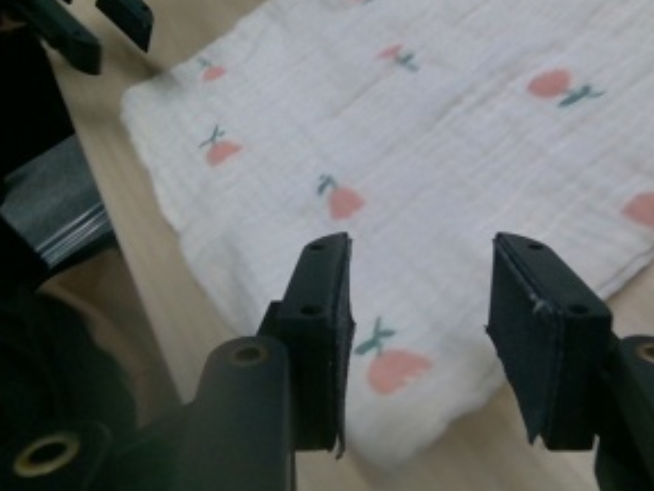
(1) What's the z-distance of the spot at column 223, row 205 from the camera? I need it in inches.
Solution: 8.8in or so.
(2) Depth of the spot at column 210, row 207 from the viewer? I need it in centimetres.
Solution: The camera is 22.7cm from the spot at column 210, row 207.
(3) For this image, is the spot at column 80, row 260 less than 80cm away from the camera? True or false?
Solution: true
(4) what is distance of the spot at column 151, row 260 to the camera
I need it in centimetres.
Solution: That's 22.1cm.
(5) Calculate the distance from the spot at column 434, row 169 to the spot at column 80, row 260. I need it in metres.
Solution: It's about 0.404m.
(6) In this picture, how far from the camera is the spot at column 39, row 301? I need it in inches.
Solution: Estimated at 13.9in.
